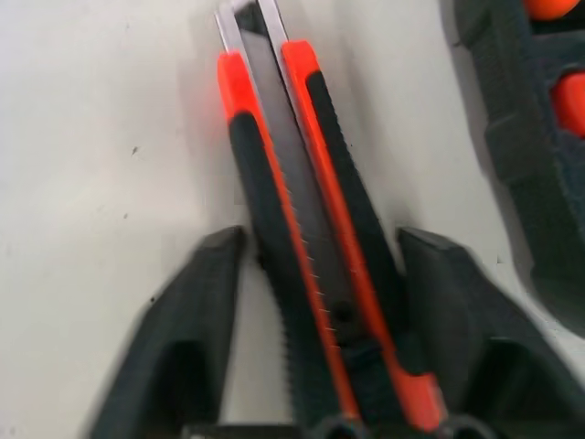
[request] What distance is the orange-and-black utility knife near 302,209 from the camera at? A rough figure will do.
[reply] Roughly 4 in from the viewpoint.
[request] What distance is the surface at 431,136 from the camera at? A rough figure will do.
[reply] Roughly 4 in from the viewpoint.
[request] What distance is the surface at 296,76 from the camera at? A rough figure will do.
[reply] Roughly 4 in from the viewpoint.
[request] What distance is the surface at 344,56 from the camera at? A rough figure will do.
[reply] Roughly 4 in from the viewpoint.
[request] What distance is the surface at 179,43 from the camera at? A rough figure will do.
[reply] Roughly 4 in from the viewpoint.
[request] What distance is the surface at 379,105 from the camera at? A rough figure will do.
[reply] Roughly 4 in from the viewpoint.
